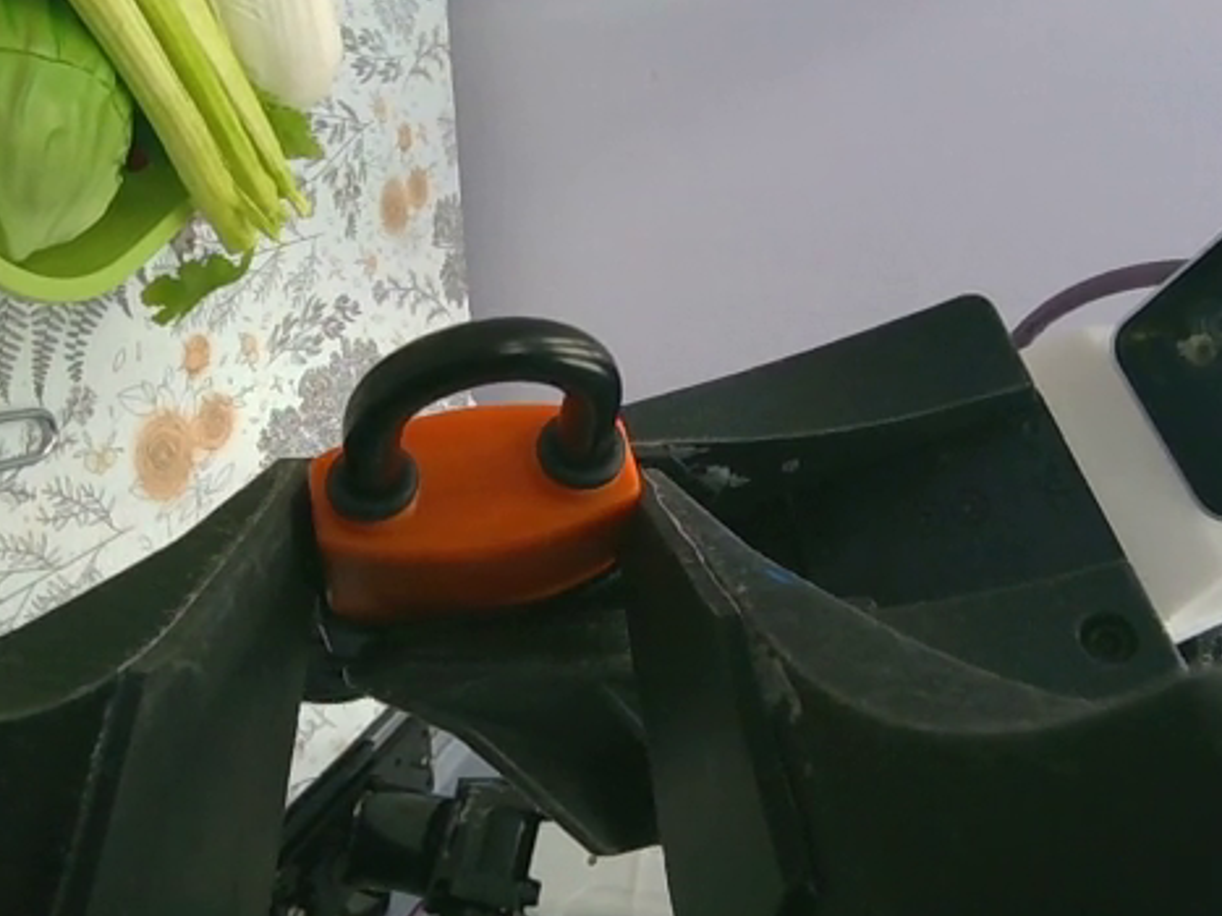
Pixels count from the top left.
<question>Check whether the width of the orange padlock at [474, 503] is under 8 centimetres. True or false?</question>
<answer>True</answer>
